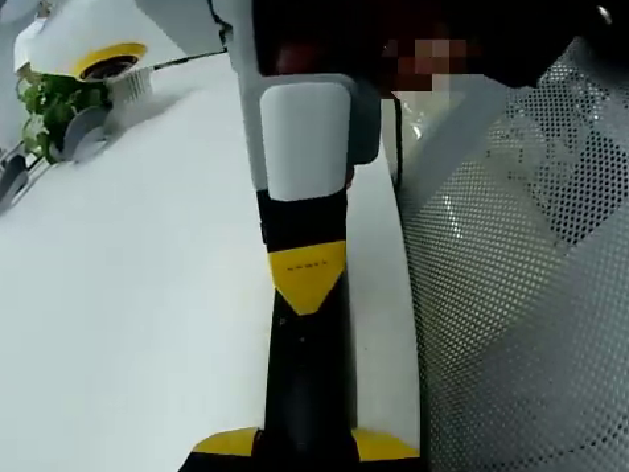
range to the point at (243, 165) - 268 millimeters
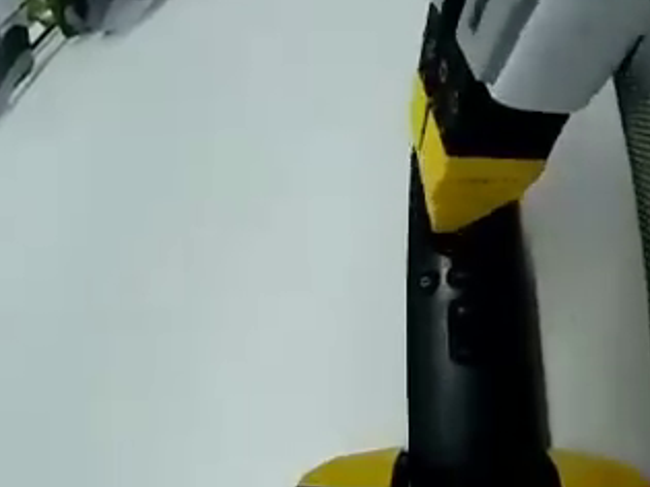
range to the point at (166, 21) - 378 millimeters
